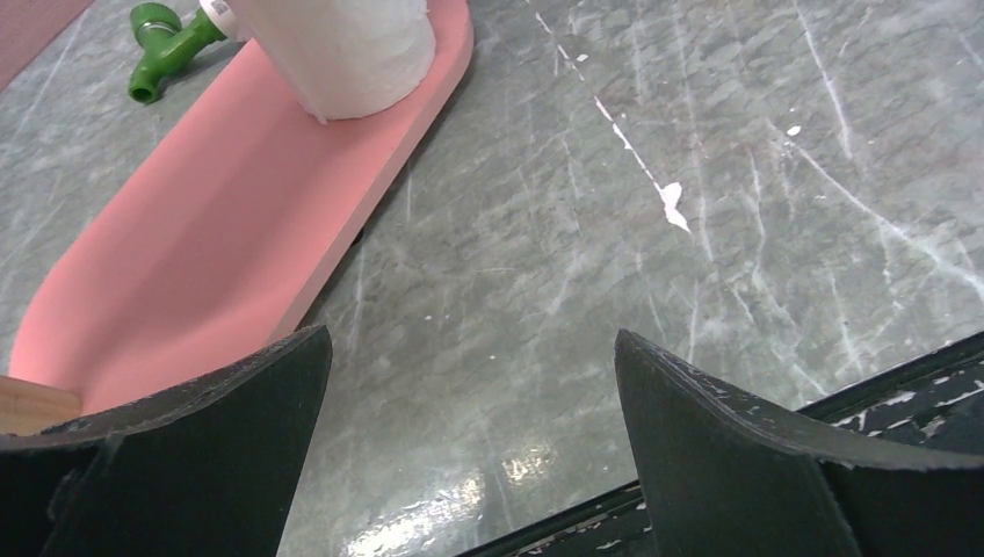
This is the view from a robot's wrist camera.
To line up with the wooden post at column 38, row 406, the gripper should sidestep left.
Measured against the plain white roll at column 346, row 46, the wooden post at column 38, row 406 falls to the left in the image.
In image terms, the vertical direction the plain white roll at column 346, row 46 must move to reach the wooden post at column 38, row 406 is down.
